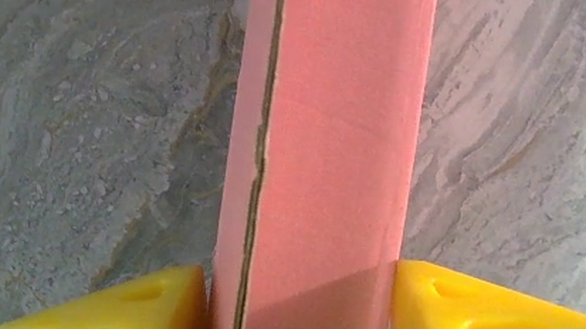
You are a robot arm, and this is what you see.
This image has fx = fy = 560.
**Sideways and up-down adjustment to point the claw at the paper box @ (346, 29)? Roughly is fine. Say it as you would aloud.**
right: one centimetre / up: four centimetres

